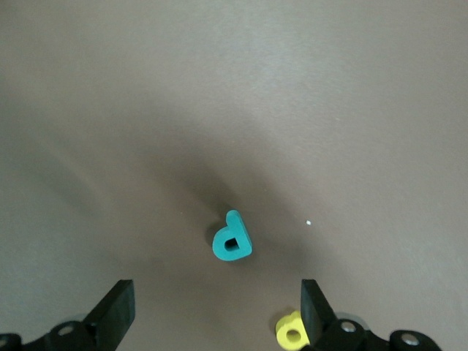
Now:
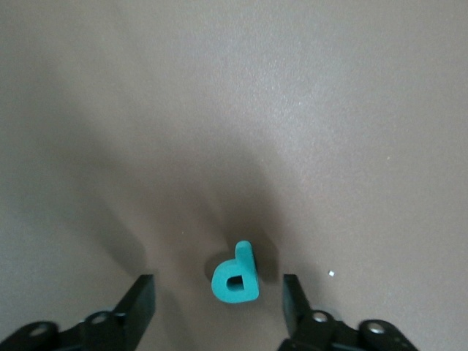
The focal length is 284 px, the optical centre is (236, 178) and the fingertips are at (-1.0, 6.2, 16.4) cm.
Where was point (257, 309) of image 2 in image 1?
[254, 262]
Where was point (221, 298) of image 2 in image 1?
[222, 258]
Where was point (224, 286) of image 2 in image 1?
[222, 248]
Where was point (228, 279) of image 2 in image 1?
[225, 242]
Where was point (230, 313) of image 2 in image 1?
[232, 268]
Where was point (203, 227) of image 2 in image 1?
[197, 205]
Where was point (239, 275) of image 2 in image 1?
[233, 238]
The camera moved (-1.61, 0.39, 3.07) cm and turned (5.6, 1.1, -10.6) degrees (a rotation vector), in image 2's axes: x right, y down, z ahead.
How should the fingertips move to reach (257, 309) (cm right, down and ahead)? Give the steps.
Same point in image 1: (254, 262)
Lens distortion: small
Corrected for the turn = (254, 262) rotated by (-5.6, -1.1, 10.6) degrees = (230, 294)
Disparity in x = 230 - 257 = -27 px
Pixels from centre = 230 - 236 = -6 px
Depth = (focal length * move right - pixels from centre * move ahead) / disparity = (284 * (-1.61) - (-6) * 3.07) / (-27) = (-457.24 - (-18.42)) / (-27) = -438.82 / (-27) = 16.3 cm
Right of the camera = (x - centre x) * depth / focal length = (257 - 236) * 16.3 / 284 = 1.2 cm
Down from the camera = (y - centre y) * depth / focal length = (309 - 178) * 16.3 / 284 = 7.5 cm
From the fingertips = (right, down, depth) - fingertips = (1.2, 7.5, 16.3) - (-1.0, 6.2, 16.4) = (2.2, 1.3, -0.1) cm
Between the fingers? maybe
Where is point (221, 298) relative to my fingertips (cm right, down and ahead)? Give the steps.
Same point in image 1: (222, 258)
Lens distortion: small
Corrected for the turn = (222, 258) rotated by (-5.6, -1.1, 10.6) degrees = (198, 284)
Disparity in x = 198 - 221 = -23 px
Pixels from centre = 198 - 236 = -38 px
Depth = (focal length * move right - pixels from centre * move ahead) / disparity = (284 * (-1.61) - (-38) * 3.07) / (-23) = (-457.24 - (-116.66)) / (-23) = -340.58 / (-23) = 14.8 cm
Right of the camera = (x - centre x) * depth / focal length = (221 - 236) * 14.8 / 284 = -0.8 cm
Down from the camera = (y - centre y) * depth / focal length = (298 - 178) * 14.8 / 284 = 6.3 cm
From the fingertips = (right, down, depth) - fingertips = (-0.8, 6.3, 14.8) - (-1.0, 6.2, 16.4) = (0.2, 0.1, -1.6) cm
Between the fingers? yes
